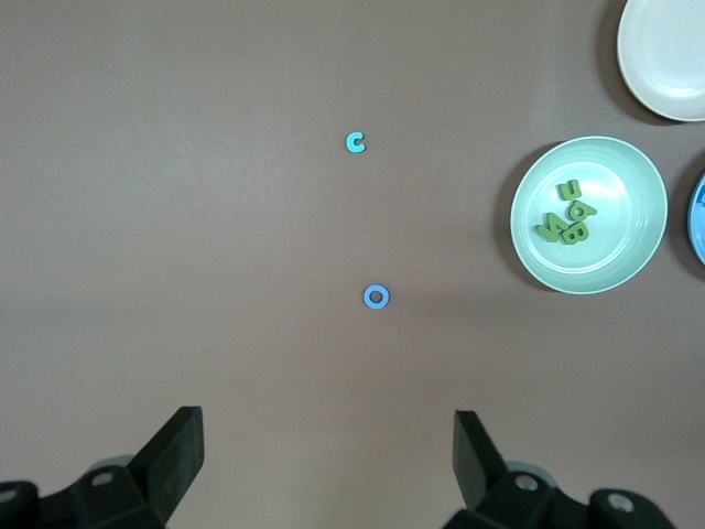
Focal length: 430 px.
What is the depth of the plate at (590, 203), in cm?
54.3
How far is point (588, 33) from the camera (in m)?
0.521
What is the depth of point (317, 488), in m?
0.623
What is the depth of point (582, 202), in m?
0.548
